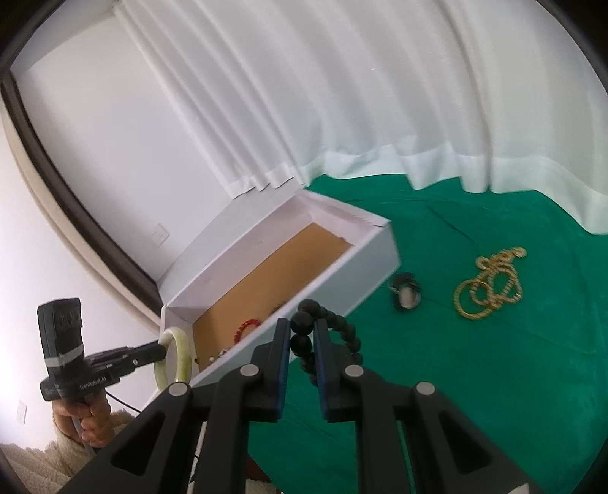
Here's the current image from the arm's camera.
**Question:** Pick the nearer of the point at (x=391, y=302) and the point at (x=435, y=134).
**Answer:** point at (x=391, y=302)

**Question:** Find the depth of the point at (x=148, y=113). Give it in centimetres. Just the number.
**Answer:** 80.2

**Question:** how far away is the point at (x=453, y=238) from the camera in this shot
Give it in centimetres. Just the number.
**Answer:** 36.1

**Question:** how far is it the point at (x=453, y=238) to the point at (x=333, y=372)
Give it in centimetres. Just the number.
**Answer:** 40.0

**Question:** Quick check: how far is the point at (x=453, y=287) from the point at (x=148, y=113) in centimetres? Just the number.
**Answer:** 136.2

